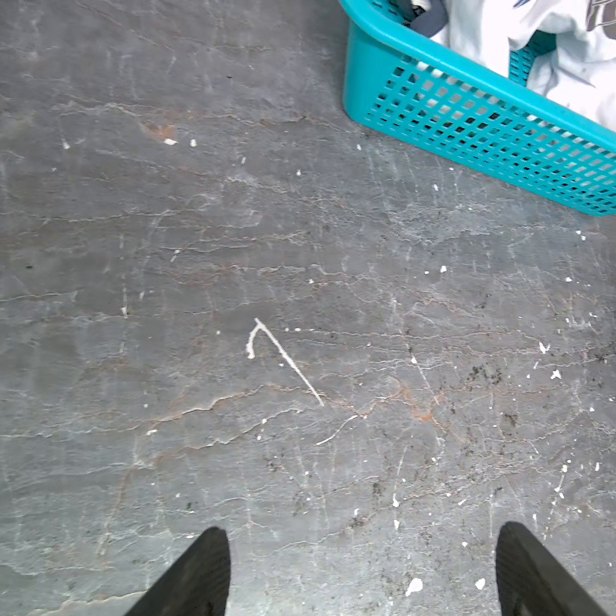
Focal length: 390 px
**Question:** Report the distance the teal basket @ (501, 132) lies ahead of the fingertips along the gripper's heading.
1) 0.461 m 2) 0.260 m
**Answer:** 2)

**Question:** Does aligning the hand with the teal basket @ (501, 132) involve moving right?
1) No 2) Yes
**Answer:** 2)

